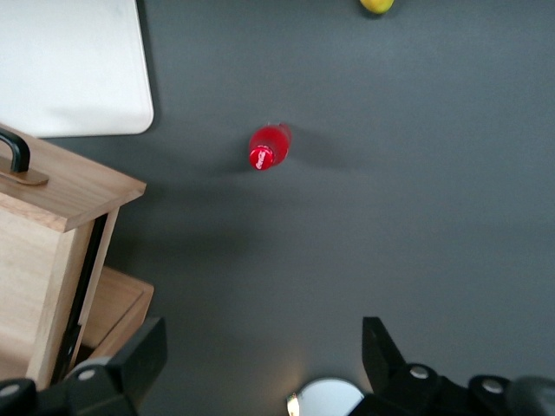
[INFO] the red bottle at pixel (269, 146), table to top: 7.1 in.
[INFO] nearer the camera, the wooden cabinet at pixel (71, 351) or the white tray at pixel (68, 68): The wooden cabinet.
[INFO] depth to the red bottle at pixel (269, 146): 15.4 in.
